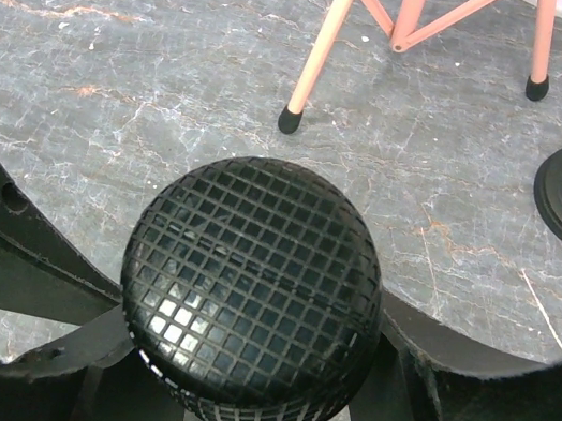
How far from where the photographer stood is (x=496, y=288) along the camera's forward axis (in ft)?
1.262

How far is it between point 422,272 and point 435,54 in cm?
23.8

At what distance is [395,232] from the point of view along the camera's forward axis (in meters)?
0.403

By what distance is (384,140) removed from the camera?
0.440 m

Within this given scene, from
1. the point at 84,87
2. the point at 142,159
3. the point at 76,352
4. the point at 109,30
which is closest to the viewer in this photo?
the point at 76,352

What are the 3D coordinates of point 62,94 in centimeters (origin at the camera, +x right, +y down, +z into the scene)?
(-21.8, -11.6, 45.7)

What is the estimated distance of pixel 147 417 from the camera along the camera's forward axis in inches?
3.31

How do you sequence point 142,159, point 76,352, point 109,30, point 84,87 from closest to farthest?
1. point 76,352
2. point 142,159
3. point 84,87
4. point 109,30

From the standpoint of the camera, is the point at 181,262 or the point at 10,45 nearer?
the point at 181,262

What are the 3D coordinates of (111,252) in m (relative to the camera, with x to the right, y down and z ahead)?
(-0.146, 0.036, 0.393)

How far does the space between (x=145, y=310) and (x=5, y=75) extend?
0.488 meters

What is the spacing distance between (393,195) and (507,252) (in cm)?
10.7

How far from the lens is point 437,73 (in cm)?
47.3

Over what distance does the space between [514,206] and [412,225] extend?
0.312 ft

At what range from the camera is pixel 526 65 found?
47.8 centimetres

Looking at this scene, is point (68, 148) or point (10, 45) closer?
point (68, 148)

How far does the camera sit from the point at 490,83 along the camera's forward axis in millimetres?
469

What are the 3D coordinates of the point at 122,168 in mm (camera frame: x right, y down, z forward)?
(-146, -39, 425)

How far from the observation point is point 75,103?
1.487 ft

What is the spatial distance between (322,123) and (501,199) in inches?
6.95

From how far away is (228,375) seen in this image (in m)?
0.075

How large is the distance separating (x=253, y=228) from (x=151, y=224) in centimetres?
2.0
